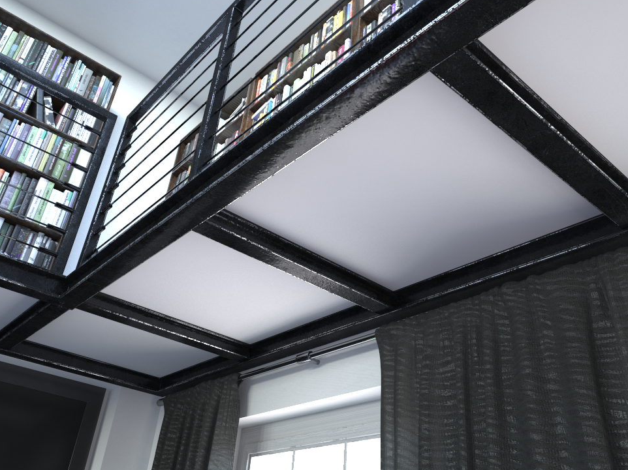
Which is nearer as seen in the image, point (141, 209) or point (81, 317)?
point (81, 317)

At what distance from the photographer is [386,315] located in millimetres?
2095

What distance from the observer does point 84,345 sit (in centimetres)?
289

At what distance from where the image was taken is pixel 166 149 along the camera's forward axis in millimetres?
3960

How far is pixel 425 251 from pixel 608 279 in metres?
0.54

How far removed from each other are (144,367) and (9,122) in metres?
1.47

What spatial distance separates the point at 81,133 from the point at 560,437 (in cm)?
287

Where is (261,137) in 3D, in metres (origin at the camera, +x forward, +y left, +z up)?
(1.41, 0.13, 0.24)

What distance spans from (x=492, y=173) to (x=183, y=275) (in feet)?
3.86

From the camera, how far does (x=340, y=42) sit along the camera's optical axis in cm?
282

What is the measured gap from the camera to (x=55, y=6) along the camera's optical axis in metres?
3.59

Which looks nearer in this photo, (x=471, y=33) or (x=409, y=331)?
(x=471, y=33)

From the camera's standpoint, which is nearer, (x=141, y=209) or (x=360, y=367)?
(x=360, y=367)

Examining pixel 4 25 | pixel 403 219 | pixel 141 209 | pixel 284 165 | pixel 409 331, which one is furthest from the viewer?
pixel 141 209

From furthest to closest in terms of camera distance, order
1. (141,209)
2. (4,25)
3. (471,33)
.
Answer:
(141,209), (4,25), (471,33)

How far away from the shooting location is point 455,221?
1.67 meters

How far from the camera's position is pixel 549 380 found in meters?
1.51

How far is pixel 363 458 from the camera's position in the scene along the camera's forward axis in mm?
2206

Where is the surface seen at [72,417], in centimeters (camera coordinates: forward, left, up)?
(310, 127, -96)

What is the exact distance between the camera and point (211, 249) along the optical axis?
1.93 m

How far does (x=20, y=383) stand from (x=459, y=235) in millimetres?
2421

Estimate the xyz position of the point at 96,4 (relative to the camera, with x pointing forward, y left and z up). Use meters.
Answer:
(3.55, 1.35, 1.44)

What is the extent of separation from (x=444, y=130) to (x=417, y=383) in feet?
2.88
